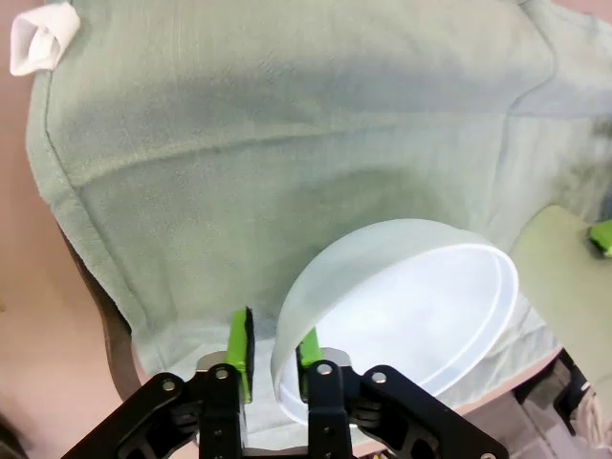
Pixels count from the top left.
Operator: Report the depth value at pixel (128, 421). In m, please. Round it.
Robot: 0.08 m from the camera.
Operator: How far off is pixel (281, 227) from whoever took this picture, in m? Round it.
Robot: Looks like 0.15 m.
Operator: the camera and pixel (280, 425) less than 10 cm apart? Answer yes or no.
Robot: no
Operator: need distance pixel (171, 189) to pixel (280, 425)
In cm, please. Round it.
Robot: They're about 19 cm apart.
